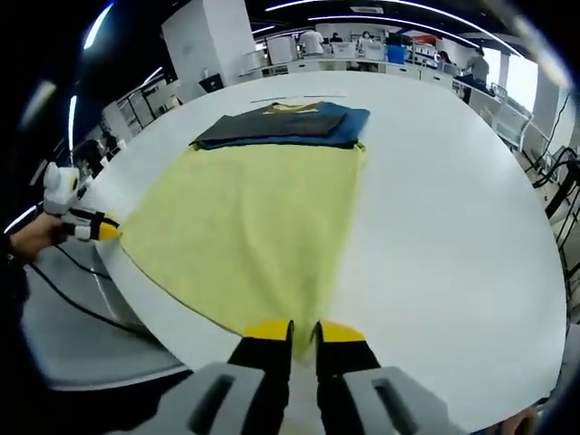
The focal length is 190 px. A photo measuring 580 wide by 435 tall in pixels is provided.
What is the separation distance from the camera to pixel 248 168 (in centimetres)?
23.5

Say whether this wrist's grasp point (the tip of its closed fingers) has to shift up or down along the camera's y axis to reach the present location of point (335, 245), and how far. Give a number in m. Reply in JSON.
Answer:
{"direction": "up", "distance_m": 0.045}

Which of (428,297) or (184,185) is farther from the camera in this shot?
(184,185)

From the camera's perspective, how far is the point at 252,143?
10.94 inches

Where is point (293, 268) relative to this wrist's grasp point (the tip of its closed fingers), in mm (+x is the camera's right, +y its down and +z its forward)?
(-17, -28, 15)

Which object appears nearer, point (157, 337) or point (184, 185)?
point (157, 337)

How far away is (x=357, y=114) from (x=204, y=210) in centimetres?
29.4

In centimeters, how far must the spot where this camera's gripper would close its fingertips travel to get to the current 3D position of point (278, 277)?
3.7

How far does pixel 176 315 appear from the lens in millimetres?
132

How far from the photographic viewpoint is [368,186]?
0.597ft

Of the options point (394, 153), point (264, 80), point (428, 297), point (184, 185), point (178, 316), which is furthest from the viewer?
point (264, 80)

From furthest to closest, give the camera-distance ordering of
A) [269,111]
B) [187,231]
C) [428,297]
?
[269,111]
[187,231]
[428,297]

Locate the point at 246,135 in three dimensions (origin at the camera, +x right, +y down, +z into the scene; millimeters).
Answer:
(-94, -169, 292)

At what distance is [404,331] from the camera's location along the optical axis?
0.101 meters

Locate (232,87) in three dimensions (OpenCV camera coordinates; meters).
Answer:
(-0.435, -0.929, 0.903)

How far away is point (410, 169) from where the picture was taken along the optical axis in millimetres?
189

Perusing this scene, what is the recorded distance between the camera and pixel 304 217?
0.170 m

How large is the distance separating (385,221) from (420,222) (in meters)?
0.035

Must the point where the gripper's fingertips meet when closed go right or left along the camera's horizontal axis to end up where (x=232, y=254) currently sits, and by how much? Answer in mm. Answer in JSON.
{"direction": "left", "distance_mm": 71}

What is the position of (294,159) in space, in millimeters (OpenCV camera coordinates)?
(-8, -91, 229)

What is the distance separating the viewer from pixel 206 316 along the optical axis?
0.129 meters

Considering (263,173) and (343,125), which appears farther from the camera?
(343,125)

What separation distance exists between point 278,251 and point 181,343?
118 mm

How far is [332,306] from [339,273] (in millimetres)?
26

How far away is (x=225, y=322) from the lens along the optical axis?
0.125 m

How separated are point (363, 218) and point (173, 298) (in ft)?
0.622

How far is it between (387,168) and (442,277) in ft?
0.447
